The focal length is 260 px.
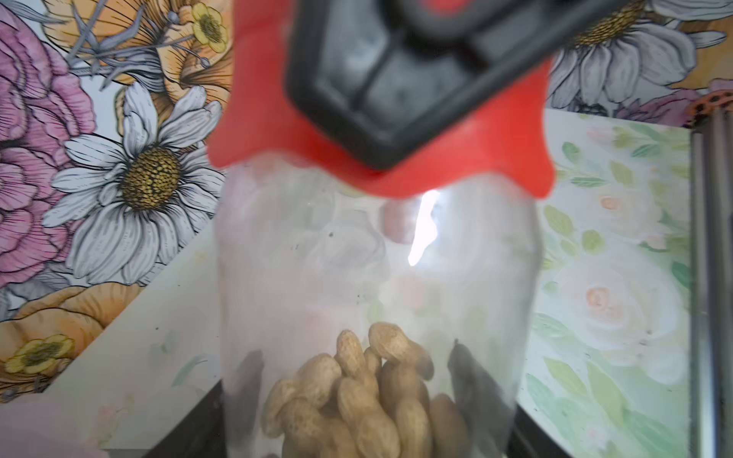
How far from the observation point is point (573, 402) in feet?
0.880

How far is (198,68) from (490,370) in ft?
1.882

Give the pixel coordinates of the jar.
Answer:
[376, 257]

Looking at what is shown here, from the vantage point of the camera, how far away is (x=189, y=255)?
1.607 ft

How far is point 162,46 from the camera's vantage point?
15.31 inches

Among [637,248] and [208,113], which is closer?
[637,248]

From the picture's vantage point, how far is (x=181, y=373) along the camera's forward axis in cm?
36.7

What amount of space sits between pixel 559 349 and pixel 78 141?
0.658 metres

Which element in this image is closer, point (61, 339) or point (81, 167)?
point (81, 167)

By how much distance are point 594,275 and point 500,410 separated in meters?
0.379

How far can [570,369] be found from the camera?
0.931ft

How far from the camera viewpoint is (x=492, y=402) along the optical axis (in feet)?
0.227

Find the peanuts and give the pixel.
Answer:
[356,388]

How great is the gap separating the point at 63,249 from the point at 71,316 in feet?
0.347

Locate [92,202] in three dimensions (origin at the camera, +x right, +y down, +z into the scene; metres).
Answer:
(-0.392, -0.026, 0.378)

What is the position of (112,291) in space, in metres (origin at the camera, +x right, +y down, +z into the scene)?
(-0.414, 0.110, 0.432)

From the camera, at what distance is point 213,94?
471 mm

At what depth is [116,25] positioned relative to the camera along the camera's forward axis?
34.2cm

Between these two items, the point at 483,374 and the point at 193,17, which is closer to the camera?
the point at 483,374
